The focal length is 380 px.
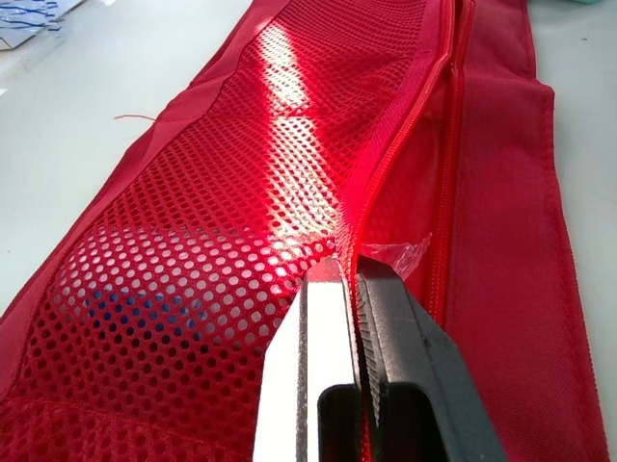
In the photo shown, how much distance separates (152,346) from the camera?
0.108 m

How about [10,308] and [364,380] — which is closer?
[364,380]

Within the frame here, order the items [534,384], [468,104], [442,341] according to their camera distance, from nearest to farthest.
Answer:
[442,341], [534,384], [468,104]

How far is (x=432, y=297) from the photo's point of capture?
114 mm

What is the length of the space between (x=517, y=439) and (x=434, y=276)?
0.047 metres

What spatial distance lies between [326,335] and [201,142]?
131 mm

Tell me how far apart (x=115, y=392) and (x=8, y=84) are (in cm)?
31.1

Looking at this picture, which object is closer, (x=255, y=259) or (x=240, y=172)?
(x=255, y=259)

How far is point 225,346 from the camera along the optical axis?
10.4cm

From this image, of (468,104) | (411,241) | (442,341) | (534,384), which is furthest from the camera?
(468,104)

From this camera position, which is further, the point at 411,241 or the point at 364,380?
the point at 411,241

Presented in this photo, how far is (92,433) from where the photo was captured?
99 millimetres

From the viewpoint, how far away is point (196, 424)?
0.096m

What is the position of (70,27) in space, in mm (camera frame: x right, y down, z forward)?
(-231, -199, 360)

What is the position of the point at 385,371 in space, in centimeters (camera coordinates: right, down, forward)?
(1.2, 2.2, 6.0)

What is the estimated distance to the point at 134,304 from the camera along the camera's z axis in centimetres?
11.5

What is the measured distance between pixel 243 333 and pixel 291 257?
2.6 cm

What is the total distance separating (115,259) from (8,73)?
294 mm

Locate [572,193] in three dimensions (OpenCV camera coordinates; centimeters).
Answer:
(9.2, -1.3, 13.0)

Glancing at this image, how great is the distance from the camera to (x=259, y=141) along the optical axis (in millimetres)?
160

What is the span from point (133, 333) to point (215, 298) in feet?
0.086

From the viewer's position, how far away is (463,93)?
161 millimetres

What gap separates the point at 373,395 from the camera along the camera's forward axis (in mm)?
62
